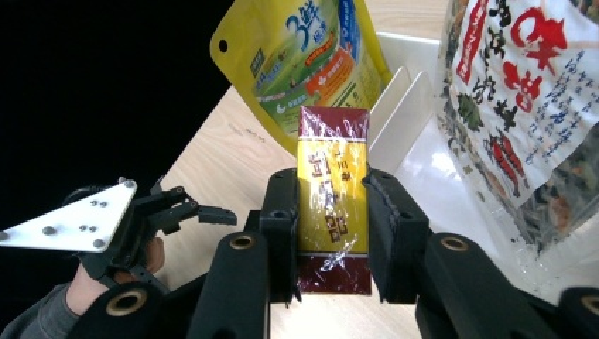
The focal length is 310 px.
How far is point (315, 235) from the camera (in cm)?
9.5
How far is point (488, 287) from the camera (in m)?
0.055
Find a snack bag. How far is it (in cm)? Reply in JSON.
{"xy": [295, 52], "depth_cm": 22.3}
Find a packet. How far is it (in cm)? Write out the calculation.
Pixel: (334, 271)
Endpoints: (334, 108), (334, 293)
Apparent size = 293 - 108 = 185 px
True size ≈ 6.1 cm
Depth = focal length * true size / apparent size = 310 * 6.1 / 185 = 10.2 cm
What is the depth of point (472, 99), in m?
0.203
